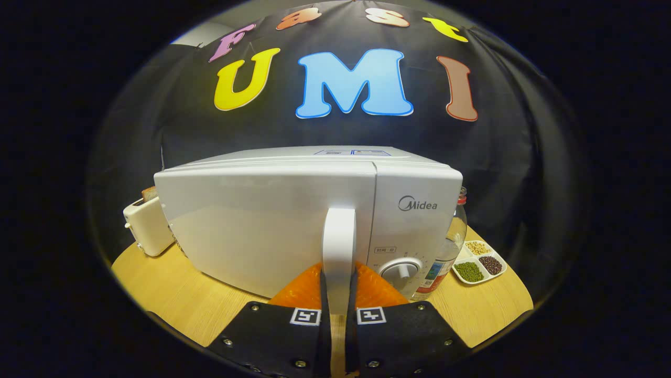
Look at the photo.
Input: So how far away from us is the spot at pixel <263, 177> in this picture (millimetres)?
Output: 114 millimetres
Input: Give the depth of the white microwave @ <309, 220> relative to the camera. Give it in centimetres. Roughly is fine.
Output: 12 centimetres
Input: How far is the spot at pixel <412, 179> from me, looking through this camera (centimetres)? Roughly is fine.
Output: 11 centimetres
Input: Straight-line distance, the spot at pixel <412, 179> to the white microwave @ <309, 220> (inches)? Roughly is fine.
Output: 3 inches
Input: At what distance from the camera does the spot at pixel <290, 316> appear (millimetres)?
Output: 61 millimetres
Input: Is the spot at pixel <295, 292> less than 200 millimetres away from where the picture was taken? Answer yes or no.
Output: Yes
